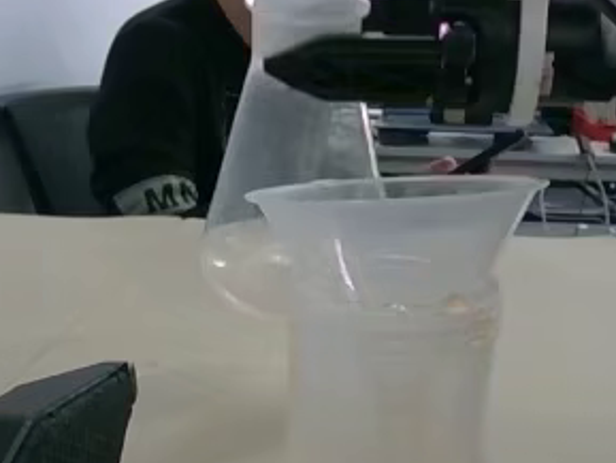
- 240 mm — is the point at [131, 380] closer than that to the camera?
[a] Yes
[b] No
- [a] Yes
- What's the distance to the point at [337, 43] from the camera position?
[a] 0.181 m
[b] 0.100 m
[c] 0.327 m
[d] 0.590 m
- [c] 0.327 m
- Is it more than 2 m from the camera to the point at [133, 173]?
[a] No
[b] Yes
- [a] No
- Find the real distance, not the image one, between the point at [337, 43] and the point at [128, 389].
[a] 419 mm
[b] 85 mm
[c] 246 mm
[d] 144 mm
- [c] 246 mm
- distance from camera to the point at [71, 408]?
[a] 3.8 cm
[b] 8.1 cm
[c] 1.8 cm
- [b] 8.1 cm
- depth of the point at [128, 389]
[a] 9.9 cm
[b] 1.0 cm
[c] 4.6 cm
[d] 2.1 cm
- [a] 9.9 cm
